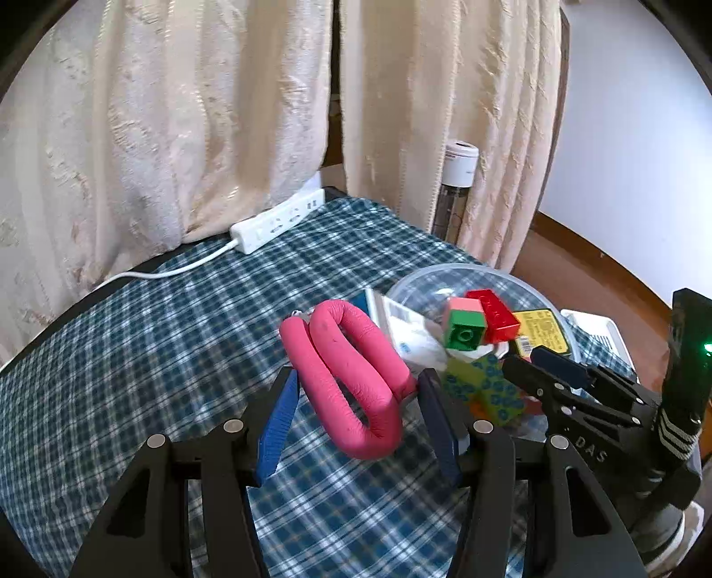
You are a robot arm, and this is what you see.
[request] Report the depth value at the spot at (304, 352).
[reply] approx. 0.120 m
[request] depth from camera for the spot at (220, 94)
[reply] approx. 0.299 m
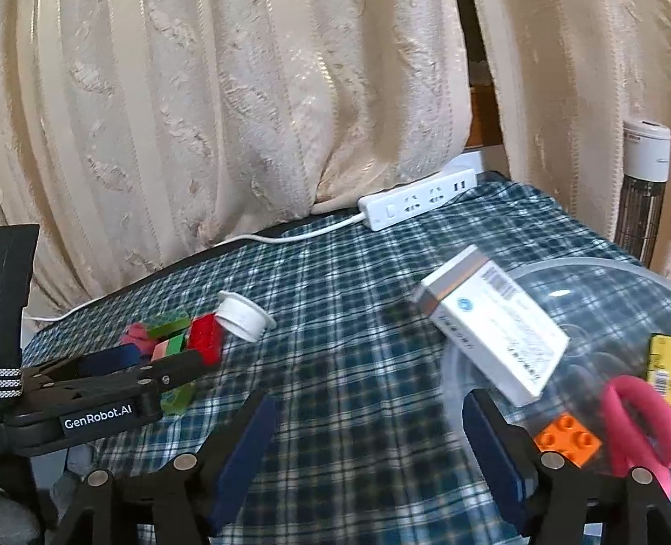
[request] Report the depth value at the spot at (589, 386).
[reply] approx. 0.165 m
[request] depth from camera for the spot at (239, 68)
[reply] approx. 0.360 m
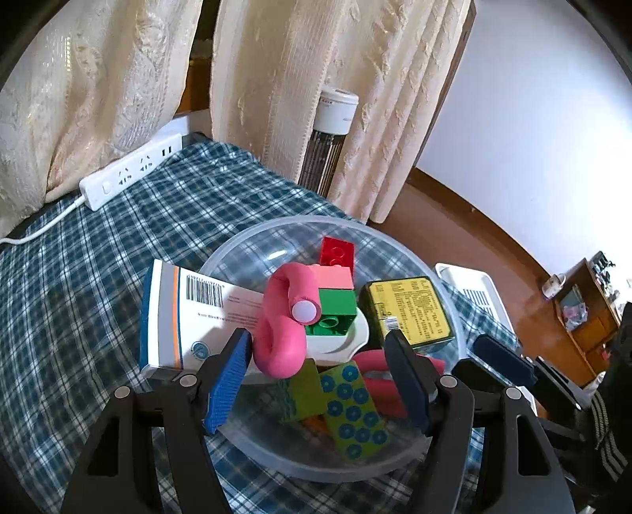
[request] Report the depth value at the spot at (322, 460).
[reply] approx. 0.128 m
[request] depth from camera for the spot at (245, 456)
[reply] approx. 0.118 m
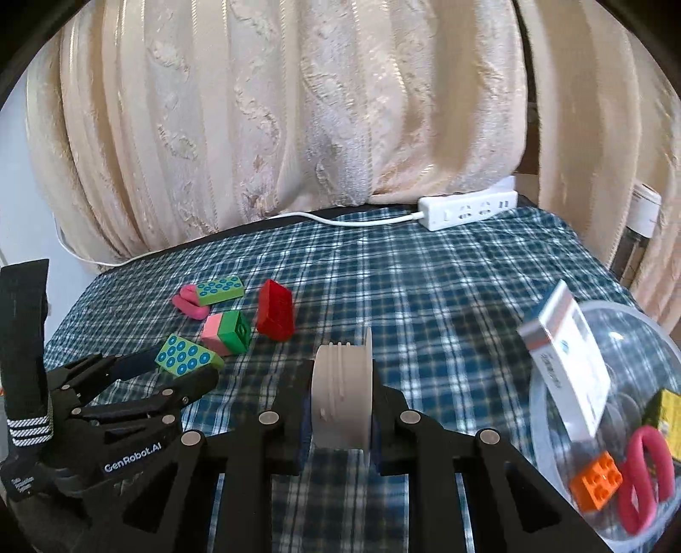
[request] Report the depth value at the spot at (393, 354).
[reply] approx. 0.215 m
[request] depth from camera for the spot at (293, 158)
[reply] approx. 0.365 m
